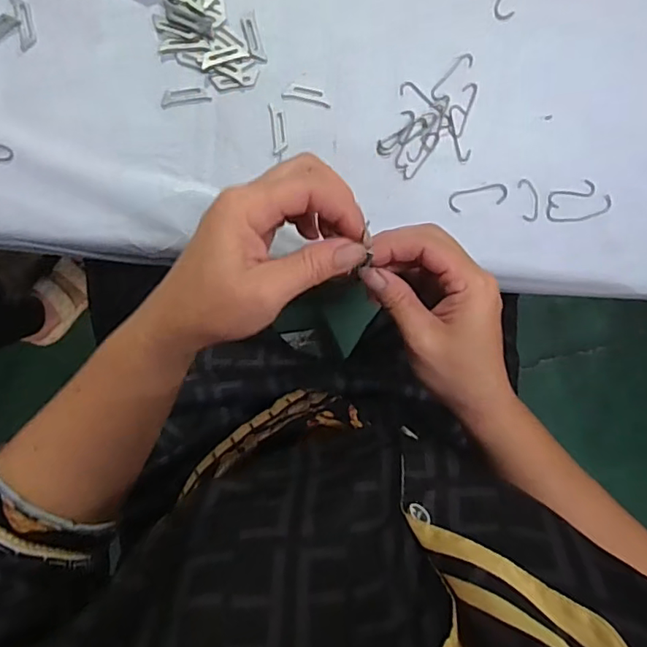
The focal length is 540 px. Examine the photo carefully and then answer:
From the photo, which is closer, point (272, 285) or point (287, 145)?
point (272, 285)

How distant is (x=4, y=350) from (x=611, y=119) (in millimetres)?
1089

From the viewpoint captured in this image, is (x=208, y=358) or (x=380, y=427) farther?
(x=208, y=358)

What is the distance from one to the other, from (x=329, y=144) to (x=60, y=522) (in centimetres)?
30.5

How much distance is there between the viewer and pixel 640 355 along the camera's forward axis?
1386 mm

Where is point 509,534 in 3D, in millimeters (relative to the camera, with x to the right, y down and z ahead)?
(86, 98, 251)

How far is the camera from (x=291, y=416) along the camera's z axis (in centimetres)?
42.8

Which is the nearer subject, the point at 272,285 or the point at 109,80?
the point at 272,285

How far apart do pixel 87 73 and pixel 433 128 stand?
10.00 inches

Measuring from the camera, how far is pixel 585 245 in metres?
0.43

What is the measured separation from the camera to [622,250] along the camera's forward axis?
1.417 ft

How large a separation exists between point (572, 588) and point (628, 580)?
38mm

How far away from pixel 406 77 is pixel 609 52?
0.514ft

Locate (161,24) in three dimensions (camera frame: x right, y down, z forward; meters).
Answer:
(-0.115, -0.212, 0.383)

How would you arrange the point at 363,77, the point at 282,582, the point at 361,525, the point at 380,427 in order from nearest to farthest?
the point at 282,582 < the point at 361,525 < the point at 380,427 < the point at 363,77

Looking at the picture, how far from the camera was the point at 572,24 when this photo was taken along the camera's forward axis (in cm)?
40.5

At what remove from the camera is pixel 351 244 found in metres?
0.28

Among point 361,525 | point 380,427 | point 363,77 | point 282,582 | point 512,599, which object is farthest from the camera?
point 363,77

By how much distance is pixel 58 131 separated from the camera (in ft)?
1.28

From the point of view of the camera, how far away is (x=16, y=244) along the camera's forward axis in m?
0.40

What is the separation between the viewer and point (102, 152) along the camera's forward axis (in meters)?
0.39

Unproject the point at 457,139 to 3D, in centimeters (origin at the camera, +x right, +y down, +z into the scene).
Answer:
(10.2, -14.0, 40.9)

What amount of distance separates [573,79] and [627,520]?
0.32 meters
